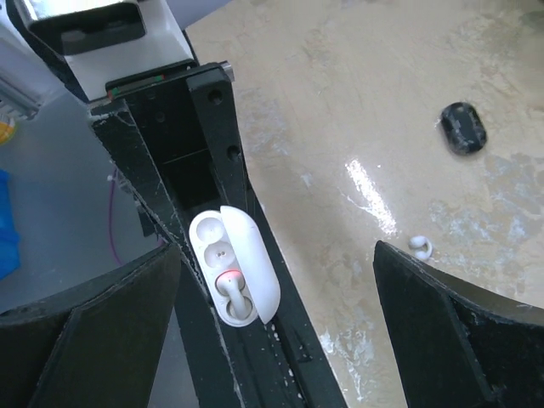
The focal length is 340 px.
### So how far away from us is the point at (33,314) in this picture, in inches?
It's about 3 inches away.

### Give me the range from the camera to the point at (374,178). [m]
Around 0.41 metres.

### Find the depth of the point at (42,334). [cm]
Approximately 6 centimetres.

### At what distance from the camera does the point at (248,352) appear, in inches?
It's roughly 15 inches from the lens.

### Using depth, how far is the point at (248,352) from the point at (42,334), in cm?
That's roughly 34 centimetres.

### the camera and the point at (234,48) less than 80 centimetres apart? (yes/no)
yes

